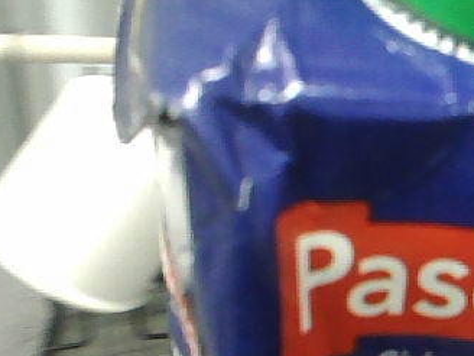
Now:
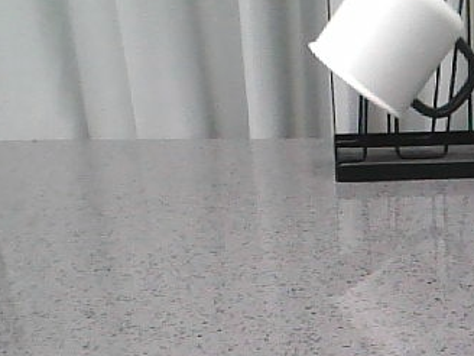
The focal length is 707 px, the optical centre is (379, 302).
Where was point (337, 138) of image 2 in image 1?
hidden
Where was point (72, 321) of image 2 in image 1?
out of view
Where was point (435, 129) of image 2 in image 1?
hidden
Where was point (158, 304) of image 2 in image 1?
out of view
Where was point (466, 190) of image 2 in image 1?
out of view
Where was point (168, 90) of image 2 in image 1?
out of view
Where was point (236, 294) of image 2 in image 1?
out of view
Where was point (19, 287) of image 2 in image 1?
out of view
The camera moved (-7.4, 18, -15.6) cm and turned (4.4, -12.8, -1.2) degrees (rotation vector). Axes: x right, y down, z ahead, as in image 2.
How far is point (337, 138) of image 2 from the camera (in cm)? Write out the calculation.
In image 1: hidden, so can't triangulate
Depth ~ 69.6 cm
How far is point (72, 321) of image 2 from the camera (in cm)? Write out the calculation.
In image 1: out of view, so can't triangulate
Depth ~ 35.4 cm
